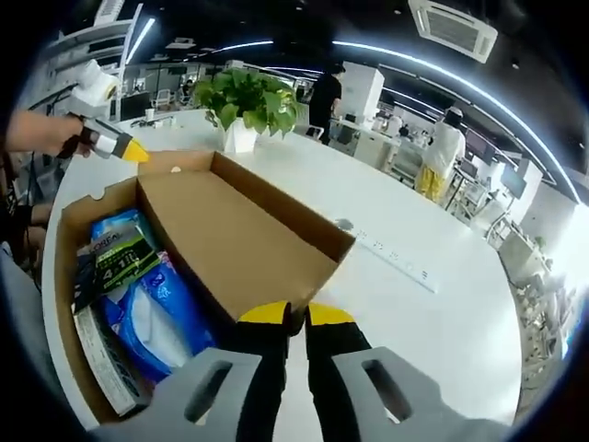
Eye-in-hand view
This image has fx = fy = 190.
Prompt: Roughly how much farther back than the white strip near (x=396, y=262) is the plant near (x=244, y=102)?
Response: About 13.7 centimetres.

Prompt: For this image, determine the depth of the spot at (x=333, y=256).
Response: About 23.0 centimetres.

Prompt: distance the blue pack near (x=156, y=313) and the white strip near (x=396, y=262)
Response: About 38.6 centimetres.

